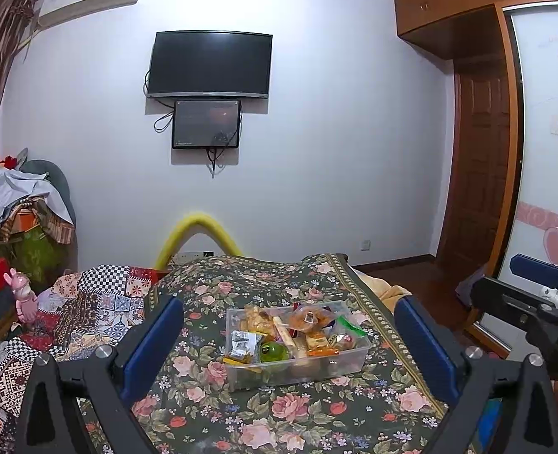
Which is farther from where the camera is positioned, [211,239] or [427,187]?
[427,187]

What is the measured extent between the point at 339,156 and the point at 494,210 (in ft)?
4.37

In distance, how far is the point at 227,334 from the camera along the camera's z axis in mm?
425

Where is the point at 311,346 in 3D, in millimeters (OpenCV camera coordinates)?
(53, 201, 396)

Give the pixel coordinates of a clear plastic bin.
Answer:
(347,362)

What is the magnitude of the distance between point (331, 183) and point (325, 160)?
6.40 inches

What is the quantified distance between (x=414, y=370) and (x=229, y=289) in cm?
49.0

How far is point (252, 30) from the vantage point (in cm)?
127.4

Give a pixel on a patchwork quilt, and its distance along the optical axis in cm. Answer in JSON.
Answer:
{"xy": [94, 308], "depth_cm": 75.5}

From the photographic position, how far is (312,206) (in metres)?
1.74

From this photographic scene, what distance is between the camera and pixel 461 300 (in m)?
1.49

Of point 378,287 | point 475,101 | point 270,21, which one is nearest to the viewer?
point 378,287

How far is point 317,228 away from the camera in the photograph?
1803 mm

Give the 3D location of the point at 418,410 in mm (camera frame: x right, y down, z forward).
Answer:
(224, 304, 293)

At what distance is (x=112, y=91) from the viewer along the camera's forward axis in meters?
1.16

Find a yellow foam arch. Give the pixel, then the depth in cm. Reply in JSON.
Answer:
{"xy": [197, 221], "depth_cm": 153.6}

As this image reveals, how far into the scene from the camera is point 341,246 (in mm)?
1911

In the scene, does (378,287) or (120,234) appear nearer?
(378,287)

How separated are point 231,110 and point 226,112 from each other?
33 millimetres

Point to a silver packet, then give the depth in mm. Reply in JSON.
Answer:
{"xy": [243, 339], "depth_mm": 391}

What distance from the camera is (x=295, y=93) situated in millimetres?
1483

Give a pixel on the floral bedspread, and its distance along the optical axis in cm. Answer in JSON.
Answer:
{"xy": [273, 421], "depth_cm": 31.0}
